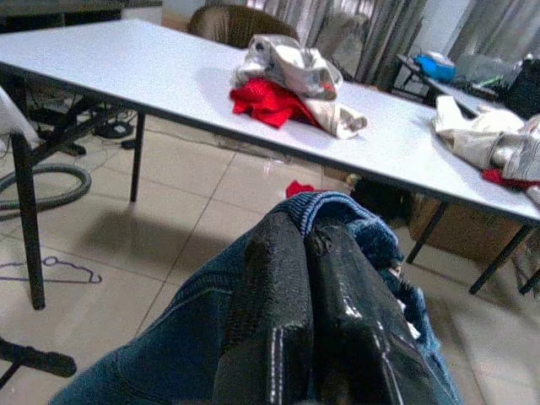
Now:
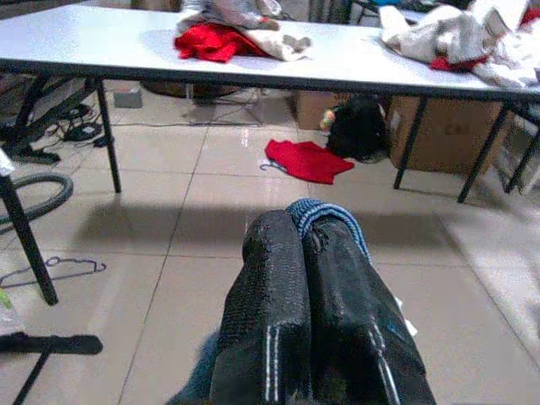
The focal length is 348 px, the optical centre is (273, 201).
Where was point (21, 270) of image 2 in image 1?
[17, 263]
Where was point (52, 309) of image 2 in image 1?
[37, 314]
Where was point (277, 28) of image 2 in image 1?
[334, 98]
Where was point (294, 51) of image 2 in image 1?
[347, 128]
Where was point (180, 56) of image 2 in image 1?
[233, 110]
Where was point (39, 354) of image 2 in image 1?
[9, 364]
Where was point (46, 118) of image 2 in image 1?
[84, 125]
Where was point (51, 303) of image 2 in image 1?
[37, 307]
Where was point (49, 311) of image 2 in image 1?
[33, 316]
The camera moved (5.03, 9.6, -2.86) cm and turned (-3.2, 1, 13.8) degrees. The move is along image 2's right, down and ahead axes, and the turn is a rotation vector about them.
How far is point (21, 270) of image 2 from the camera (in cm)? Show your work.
In image 1: (17, 263)
Lens distortion: small
Corrected for the turn = (17, 263) rotated by (3.2, -1, -13.8) degrees = (31, 304)
Parallax in y = 304 - 270 = 34 px
Pixels from centre = 304 - 201 = 103 px
Depth = (focal length · move down - pixels from centre · move ahead) / parallax = (348 · 9.6 - 103 · (-2.86)) / 34 = (3340.8 - (-294.58)) / 34 = 3635.38 / 34 = 106.9 cm
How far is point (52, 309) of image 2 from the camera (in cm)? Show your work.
In image 1: (37, 314)
Lens distortion: small
Corrected for the turn = (37, 314) rotated by (3.2, -1, -13.8) degrees = (64, 347)
Parallax in y = 347 - 309 = 38 px
Pixels from centre = 347 - 201 = 146 px
Depth = (focal length · move down - pixels from centre · move ahead) / parallax = (348 · 9.6 - 146 · (-2.86)) / 38 = (3340.8 - (-417.56)) / 38 = 3758.36 / 38 = 98.9 cm
